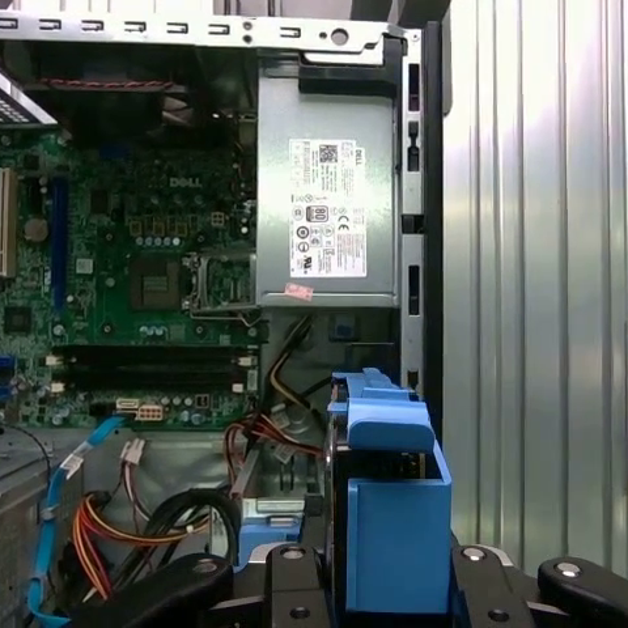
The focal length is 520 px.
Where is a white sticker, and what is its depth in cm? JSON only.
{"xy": [326, 166], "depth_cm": 29.1}
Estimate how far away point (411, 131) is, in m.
0.28
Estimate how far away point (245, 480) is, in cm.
31.7
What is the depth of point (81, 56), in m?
0.28
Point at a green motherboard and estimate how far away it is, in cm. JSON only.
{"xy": [109, 281], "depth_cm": 41.9}
